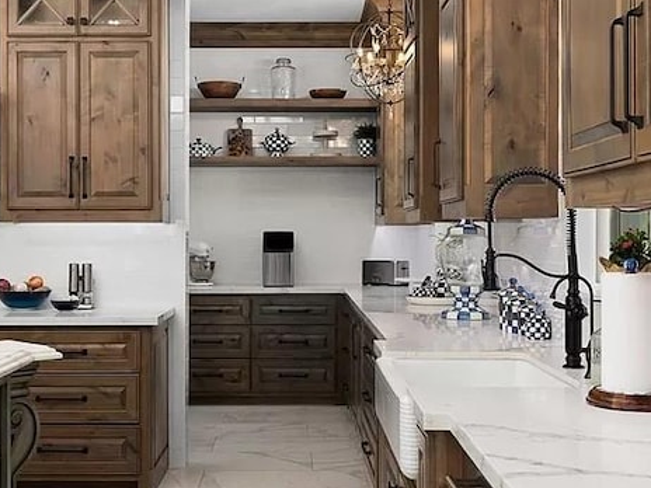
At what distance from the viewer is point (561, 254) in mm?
3756

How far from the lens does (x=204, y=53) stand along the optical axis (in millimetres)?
7883

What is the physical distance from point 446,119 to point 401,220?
2.16 m

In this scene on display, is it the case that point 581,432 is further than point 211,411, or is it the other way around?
point 211,411

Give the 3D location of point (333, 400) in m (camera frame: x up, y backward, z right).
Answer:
(-1.17, -7.43, 0.06)

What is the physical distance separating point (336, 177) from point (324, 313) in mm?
1196

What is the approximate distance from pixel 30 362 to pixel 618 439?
1952 millimetres

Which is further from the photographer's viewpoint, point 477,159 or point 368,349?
point 368,349

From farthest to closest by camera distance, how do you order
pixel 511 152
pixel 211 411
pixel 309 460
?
pixel 211 411
pixel 309 460
pixel 511 152

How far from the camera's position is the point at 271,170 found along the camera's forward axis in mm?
7949

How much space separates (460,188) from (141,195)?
1.88 meters

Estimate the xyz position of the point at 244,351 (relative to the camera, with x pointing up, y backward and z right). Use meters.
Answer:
(-0.80, -7.40, -0.61)

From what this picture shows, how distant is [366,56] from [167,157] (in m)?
1.52

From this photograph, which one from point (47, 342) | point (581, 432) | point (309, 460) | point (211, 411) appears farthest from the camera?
point (211, 411)

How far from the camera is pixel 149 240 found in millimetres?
5389

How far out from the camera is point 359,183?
7950 mm

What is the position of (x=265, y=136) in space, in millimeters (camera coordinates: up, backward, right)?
(852, -7820, -474)

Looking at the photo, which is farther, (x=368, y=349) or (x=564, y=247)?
(x=368, y=349)

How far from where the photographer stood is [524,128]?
364 centimetres

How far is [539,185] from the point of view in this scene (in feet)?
11.9

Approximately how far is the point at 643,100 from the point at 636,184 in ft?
0.52

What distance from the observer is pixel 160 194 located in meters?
5.06

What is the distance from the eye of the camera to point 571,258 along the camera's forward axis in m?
2.70
